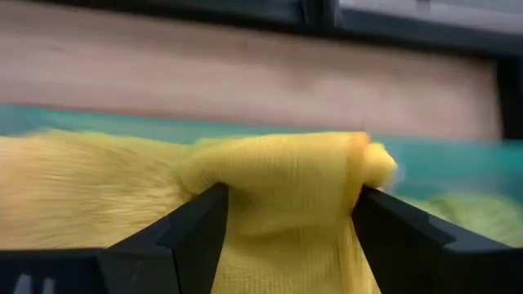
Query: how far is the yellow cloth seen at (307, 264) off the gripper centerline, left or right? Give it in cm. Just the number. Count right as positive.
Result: +0.7
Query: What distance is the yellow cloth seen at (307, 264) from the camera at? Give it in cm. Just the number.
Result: 11.0
